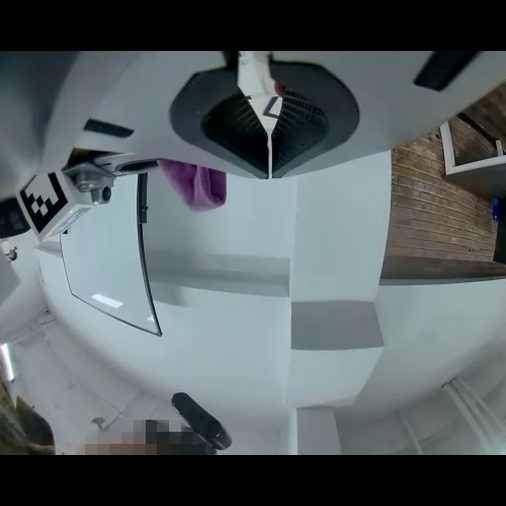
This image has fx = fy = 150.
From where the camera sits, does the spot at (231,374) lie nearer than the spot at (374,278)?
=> no
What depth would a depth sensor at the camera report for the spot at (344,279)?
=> 22.7 inches
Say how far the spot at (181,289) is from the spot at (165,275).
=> 8.5 inches
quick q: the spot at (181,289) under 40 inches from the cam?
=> yes
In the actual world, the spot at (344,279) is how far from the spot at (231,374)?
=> 37.2 inches
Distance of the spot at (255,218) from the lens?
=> 30.8 inches
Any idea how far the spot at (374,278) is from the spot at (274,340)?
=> 23.2 inches
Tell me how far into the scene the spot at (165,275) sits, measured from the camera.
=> 35.6 inches
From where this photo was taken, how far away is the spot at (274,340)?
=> 29.2 inches
